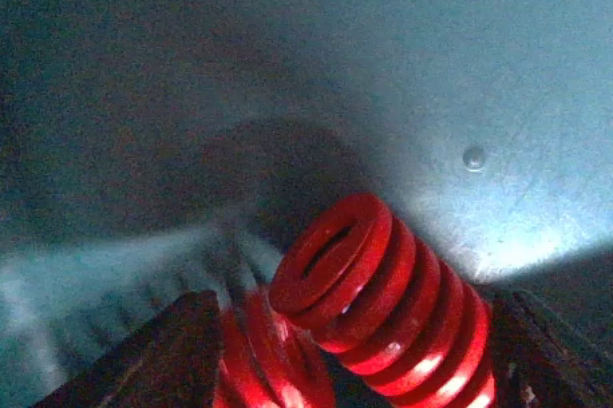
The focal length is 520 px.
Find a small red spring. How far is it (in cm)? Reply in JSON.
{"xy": [358, 281], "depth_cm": 9.6}
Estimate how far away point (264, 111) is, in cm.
11.1
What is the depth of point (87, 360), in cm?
11.4
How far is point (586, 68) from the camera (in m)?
0.121
